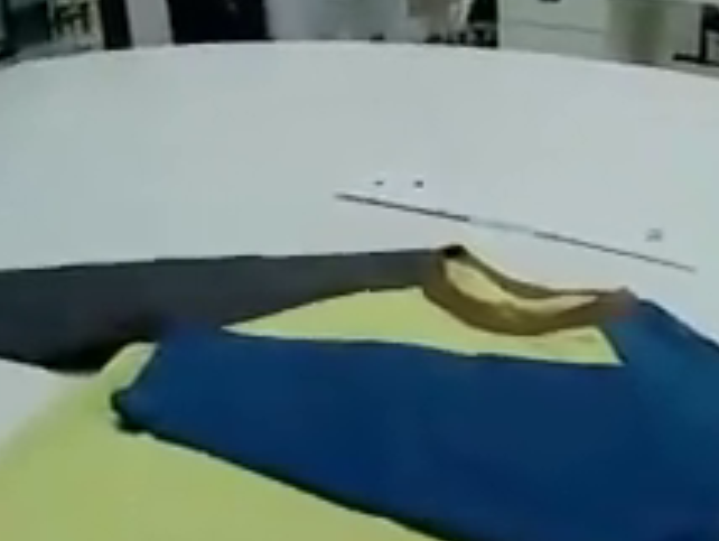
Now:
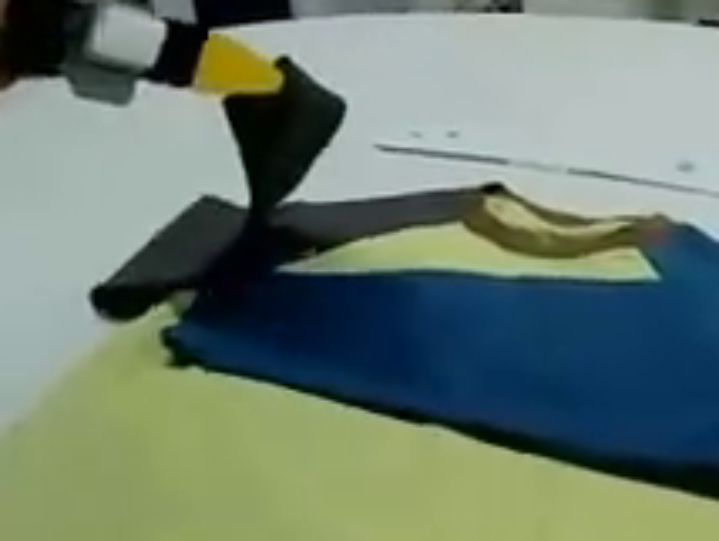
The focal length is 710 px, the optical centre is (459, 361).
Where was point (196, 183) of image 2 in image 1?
[155, 220]
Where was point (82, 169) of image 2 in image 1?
[42, 194]
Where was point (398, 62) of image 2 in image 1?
[367, 100]
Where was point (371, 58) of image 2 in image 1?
[340, 94]
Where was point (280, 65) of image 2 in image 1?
moved
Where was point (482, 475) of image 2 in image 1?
out of view
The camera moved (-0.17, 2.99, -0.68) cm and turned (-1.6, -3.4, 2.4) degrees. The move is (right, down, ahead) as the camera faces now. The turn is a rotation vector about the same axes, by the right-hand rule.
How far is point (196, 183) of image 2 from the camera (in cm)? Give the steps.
Match in image 1: (155, 220)
Lens distortion: too large to triangulate
Depth by eye ≈ 56.6 cm
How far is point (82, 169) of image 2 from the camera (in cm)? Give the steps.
Match in image 1: (42, 194)
Lens distortion: too large to triangulate
Depth by eye ≈ 66.0 cm
